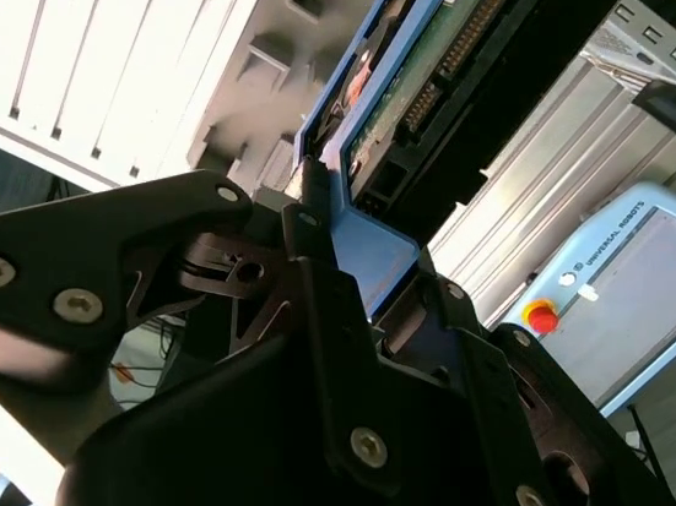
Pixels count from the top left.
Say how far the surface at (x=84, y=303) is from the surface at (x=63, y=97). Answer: 17.9 inches
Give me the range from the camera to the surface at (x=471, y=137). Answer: 4.8 inches
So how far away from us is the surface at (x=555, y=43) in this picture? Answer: 4.4 inches
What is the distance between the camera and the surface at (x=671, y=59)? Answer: 10.9 inches
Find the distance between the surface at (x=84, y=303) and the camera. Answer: 2.7 inches
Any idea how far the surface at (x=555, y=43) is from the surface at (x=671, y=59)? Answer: 8.8 inches
